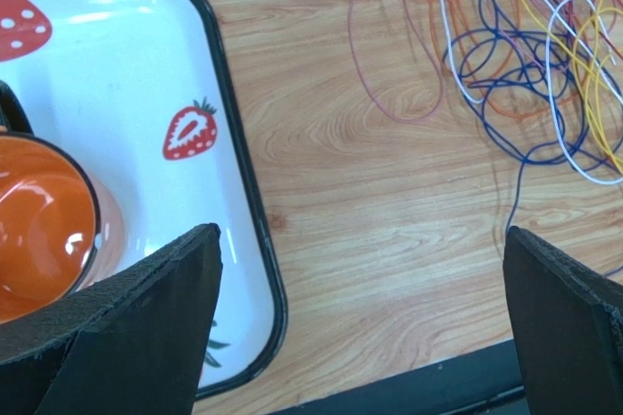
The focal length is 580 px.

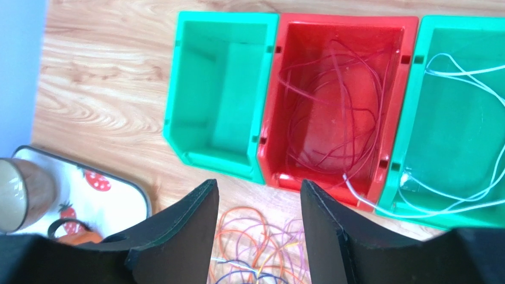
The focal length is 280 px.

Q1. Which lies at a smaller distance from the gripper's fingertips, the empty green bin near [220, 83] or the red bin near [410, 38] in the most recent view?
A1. the red bin

